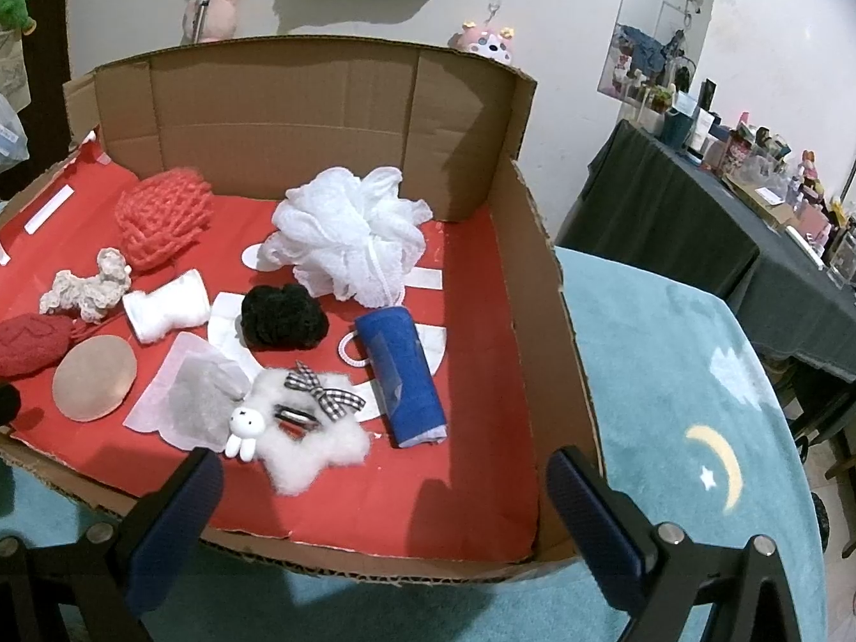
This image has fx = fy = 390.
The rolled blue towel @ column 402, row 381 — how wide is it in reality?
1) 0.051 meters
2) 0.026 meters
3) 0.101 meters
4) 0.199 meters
2
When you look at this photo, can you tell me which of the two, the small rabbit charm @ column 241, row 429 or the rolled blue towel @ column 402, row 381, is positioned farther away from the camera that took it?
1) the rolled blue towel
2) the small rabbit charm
1
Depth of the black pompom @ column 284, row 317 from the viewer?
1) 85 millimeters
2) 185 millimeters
2
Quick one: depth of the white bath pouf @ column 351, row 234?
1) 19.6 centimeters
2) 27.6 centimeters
1
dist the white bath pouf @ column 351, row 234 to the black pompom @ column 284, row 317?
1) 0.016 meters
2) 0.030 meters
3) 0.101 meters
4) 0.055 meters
4
